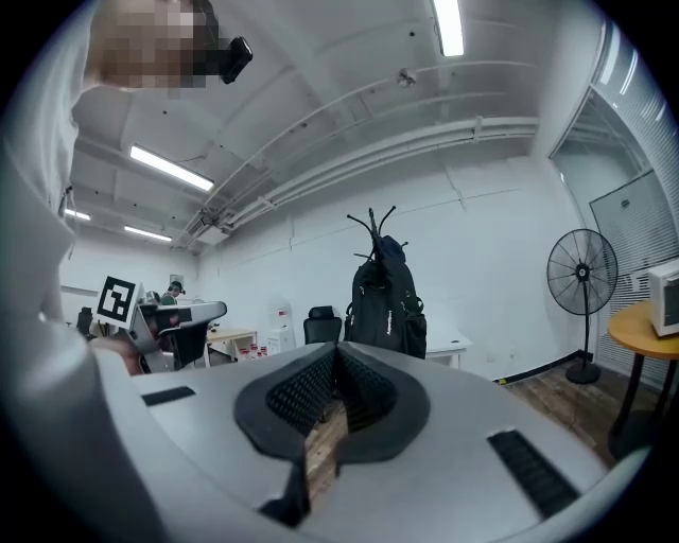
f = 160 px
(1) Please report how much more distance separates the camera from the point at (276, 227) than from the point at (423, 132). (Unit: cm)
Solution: Approximately 149 centimeters.
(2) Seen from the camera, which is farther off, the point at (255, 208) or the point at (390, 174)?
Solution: The point at (255, 208).
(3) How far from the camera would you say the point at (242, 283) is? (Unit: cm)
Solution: Approximately 294 centimeters.
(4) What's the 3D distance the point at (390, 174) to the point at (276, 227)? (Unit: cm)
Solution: Approximately 206 centimeters.
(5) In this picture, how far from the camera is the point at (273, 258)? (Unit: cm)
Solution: Approximately 262 centimeters.
